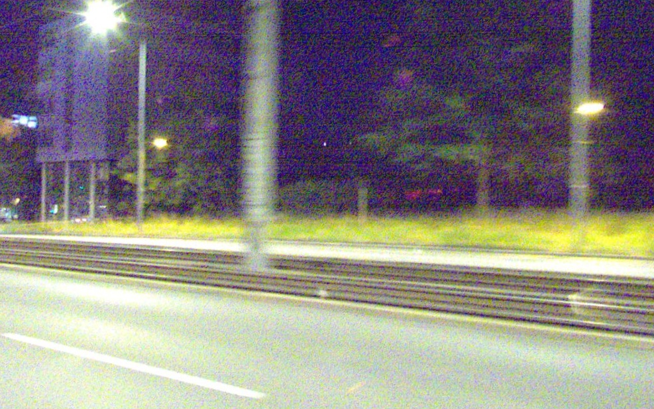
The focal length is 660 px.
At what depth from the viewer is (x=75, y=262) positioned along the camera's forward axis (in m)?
14.9

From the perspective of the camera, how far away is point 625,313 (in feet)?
29.5

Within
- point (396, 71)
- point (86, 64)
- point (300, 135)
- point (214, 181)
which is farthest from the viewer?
point (300, 135)

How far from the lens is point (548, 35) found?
33.8 meters

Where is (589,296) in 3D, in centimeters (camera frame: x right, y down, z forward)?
(397, 137, 1107)

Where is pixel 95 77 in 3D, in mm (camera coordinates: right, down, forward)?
(-21438, -11449, 58555)

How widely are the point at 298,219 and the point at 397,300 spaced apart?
34171 mm

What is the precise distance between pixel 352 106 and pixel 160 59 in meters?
20.6

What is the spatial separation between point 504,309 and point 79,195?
191ft

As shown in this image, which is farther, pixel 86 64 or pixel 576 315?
pixel 86 64

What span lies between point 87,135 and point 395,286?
54.7 meters

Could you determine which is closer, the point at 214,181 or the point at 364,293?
the point at 364,293

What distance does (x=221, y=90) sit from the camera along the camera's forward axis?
67911 millimetres

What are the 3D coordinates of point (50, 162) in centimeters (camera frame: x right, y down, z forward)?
(-2821, -416, 6399)

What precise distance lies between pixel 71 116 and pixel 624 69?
57.5m

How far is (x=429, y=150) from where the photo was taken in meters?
32.1

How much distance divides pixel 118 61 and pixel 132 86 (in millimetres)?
2502

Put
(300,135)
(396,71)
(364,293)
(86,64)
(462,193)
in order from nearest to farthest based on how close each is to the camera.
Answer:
1. (364,293)
2. (396,71)
3. (462,193)
4. (86,64)
5. (300,135)

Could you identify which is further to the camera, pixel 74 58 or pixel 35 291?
pixel 74 58

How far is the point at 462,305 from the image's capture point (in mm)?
9996

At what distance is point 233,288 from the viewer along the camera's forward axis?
1037 cm

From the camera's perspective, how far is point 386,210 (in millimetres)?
45523

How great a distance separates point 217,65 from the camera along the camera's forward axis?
67424 mm
